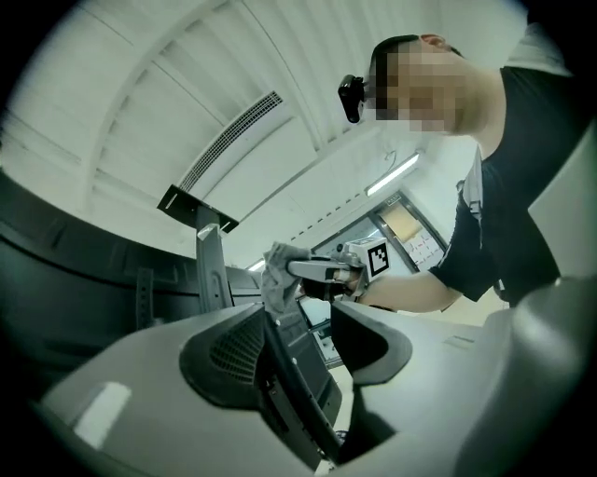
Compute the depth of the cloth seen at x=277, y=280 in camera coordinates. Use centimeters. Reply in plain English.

Seen from the camera, the cloth seen at x=277, y=280 lies at a depth of 21.4 cm.

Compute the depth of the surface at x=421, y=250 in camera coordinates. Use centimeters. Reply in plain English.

Seen from the camera, the surface at x=421, y=250 lies at a depth of 243.1 cm.

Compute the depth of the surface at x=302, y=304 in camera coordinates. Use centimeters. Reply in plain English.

Seen from the camera, the surface at x=302, y=304 lies at a depth of 323.7 cm.

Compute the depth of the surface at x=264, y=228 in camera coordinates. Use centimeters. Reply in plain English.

Seen from the camera, the surface at x=264, y=228 lies at a depth of 248.8 cm.

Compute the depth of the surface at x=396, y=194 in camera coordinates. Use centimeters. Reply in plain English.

Seen from the camera, the surface at x=396, y=194 lies at a depth of 285.1 cm.

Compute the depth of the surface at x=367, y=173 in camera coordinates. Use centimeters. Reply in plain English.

Seen from the camera, the surface at x=367, y=173 lies at a depth of 238.1 cm.

